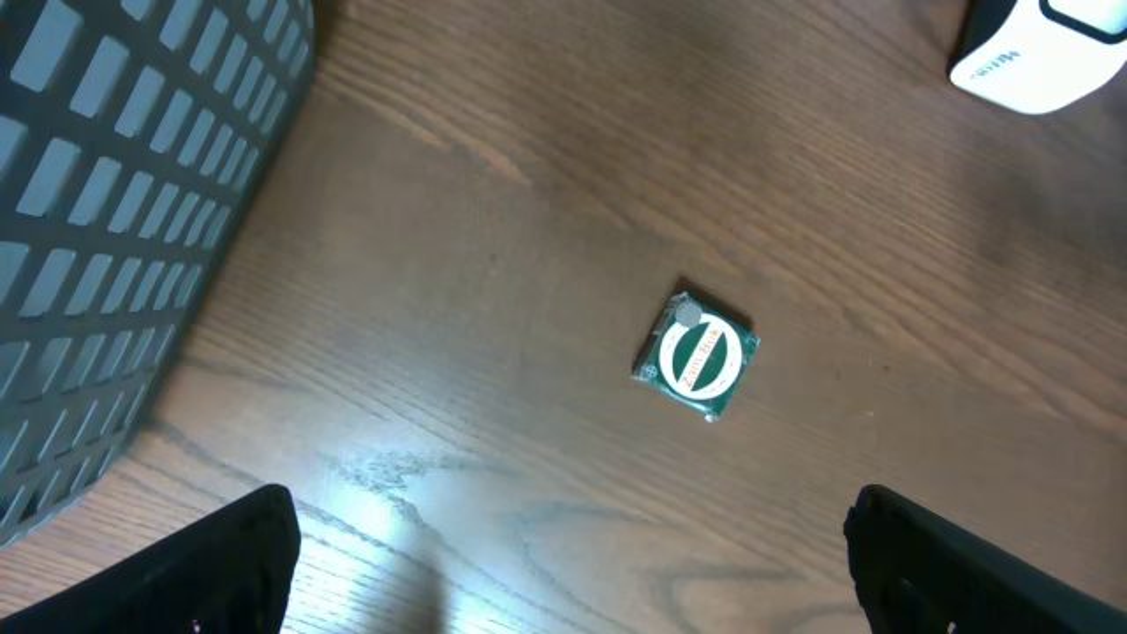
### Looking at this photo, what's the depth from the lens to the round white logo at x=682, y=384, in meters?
Approximately 0.376 meters.

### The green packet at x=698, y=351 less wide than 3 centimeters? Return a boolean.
False

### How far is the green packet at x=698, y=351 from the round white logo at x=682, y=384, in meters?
Approximately 0.024 meters.

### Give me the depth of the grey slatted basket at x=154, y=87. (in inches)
Approximately 8.3 inches.

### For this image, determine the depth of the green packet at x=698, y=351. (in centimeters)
Approximately 37.7 centimeters.

